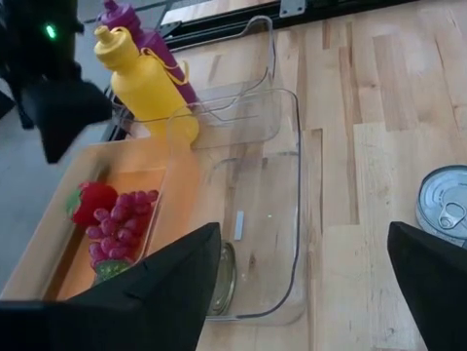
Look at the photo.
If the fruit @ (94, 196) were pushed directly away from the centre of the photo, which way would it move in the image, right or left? left
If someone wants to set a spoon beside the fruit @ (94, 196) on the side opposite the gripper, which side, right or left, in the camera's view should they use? left
